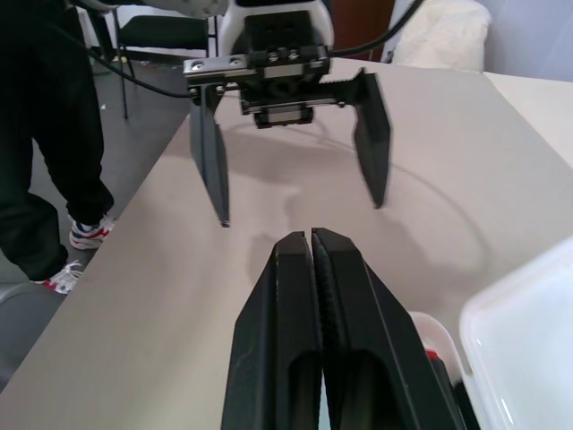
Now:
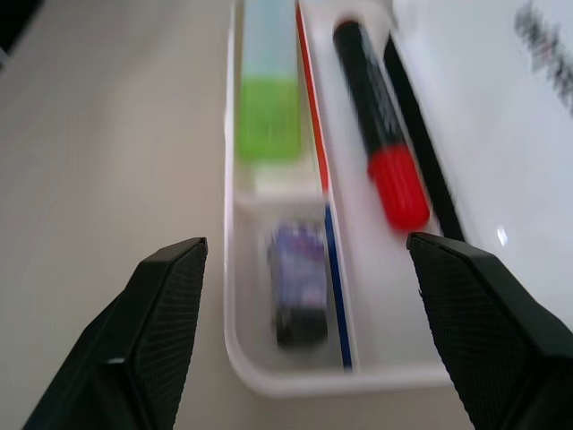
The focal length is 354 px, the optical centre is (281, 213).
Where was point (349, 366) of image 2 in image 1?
out of view
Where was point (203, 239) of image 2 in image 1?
on the gripper
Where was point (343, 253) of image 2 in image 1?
out of view
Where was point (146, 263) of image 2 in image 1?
on the gripper
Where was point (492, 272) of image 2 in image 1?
on the gripper
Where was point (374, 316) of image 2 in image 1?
out of view
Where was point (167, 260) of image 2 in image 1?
on the gripper
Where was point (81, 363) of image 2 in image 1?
on the gripper
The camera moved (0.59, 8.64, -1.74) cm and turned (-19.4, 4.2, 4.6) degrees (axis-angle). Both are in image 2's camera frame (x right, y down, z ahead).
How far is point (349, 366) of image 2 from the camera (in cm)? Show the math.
In image 1: out of view, so can't triangulate
Estimated depth ≈ 11.8 cm
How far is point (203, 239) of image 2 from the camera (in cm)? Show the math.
In image 1: it moves with the camera, so can't triangulate
Estimated depth ≈ 10.1 cm
